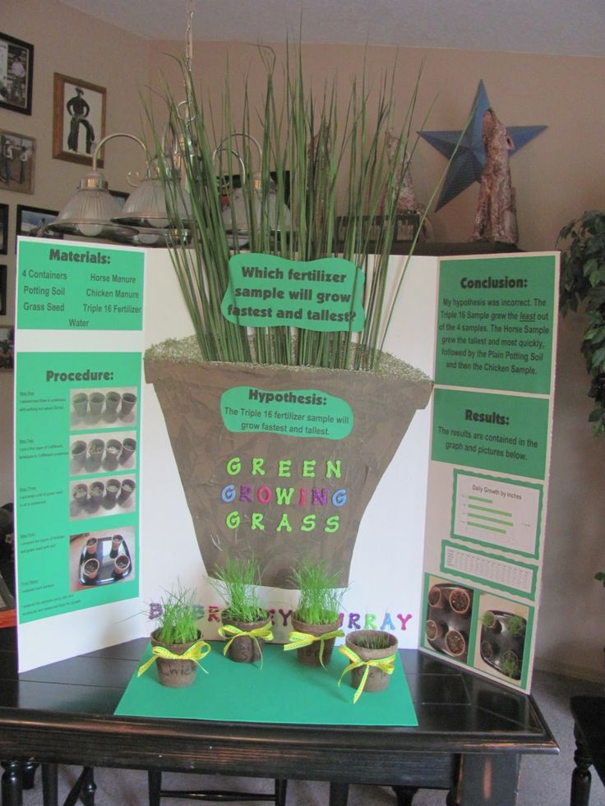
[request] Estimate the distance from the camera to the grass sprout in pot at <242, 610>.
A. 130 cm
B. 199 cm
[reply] B
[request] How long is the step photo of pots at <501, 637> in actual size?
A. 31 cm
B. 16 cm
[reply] B
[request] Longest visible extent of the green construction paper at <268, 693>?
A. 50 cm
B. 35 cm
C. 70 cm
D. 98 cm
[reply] A
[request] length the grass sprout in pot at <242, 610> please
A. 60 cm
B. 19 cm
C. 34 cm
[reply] B
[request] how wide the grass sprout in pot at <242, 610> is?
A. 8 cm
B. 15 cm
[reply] A
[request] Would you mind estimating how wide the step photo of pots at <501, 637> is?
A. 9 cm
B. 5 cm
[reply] A
